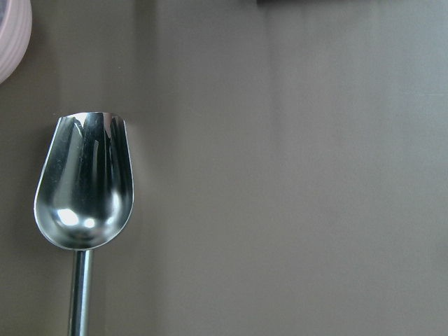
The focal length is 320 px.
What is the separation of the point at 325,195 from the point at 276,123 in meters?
0.102

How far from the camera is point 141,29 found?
0.371 meters

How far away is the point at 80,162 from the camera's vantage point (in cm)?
34.5

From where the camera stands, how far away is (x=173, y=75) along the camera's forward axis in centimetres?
37.2

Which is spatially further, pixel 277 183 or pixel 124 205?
pixel 277 183

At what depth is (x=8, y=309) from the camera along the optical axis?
35.7 cm

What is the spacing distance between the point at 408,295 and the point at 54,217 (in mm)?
408

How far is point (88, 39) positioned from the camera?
1.207ft

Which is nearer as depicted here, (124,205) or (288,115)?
(124,205)

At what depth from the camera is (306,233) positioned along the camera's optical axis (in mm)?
377

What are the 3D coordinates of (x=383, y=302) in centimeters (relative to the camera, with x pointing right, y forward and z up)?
(18.8, 38.1, -15.9)

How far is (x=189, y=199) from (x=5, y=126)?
8.69 inches

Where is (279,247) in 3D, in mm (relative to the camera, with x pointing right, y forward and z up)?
(64, 375, -93)

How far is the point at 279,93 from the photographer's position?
0.379 metres

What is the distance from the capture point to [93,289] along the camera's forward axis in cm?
36.3

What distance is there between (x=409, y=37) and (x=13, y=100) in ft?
1.537

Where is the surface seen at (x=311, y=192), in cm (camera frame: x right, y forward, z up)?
(10.2, 37.9, -2.9)

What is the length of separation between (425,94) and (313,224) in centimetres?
20.8

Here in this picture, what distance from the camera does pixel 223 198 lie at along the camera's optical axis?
1.224ft

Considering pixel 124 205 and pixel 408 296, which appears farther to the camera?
pixel 408 296

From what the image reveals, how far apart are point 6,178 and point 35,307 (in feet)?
0.480
